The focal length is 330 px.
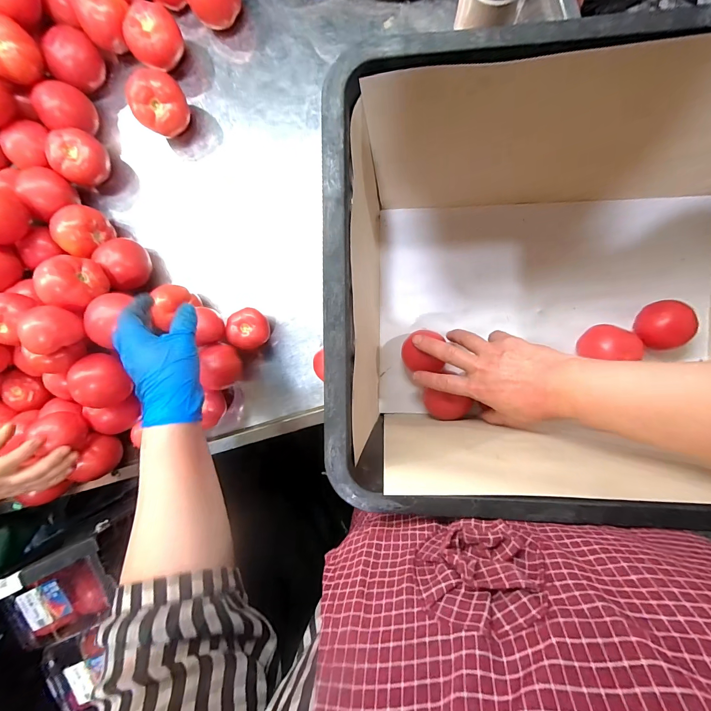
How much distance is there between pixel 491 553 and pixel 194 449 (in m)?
0.275

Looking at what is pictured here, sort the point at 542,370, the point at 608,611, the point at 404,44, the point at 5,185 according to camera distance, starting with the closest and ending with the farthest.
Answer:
the point at 608,611
the point at 404,44
the point at 542,370
the point at 5,185

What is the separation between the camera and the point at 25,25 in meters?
0.459

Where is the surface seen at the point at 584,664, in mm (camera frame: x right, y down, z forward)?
(95, 128, 138)

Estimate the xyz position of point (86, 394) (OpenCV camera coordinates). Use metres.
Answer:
(-0.368, 0.053, 0.456)

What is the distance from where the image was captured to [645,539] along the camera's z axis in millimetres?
202

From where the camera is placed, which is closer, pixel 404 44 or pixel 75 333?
pixel 404 44

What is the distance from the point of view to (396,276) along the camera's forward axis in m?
0.472

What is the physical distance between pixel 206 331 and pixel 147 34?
1.402ft

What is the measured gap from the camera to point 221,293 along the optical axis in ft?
1.957

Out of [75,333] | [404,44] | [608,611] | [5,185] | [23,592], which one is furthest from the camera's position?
[23,592]

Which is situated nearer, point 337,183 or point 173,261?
point 337,183

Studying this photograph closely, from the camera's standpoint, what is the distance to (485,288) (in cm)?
47.2

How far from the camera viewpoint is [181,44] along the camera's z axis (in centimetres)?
49.9

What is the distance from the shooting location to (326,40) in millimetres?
495

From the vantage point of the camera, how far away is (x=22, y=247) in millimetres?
503

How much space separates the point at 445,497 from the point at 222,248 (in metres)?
0.532

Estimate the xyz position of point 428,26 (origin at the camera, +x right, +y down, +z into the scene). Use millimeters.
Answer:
(105, -474, 480)

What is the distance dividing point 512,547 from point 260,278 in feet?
1.730

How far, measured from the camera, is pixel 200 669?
0.813 ft

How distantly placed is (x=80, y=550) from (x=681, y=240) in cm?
80.0

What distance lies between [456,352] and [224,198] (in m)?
0.448
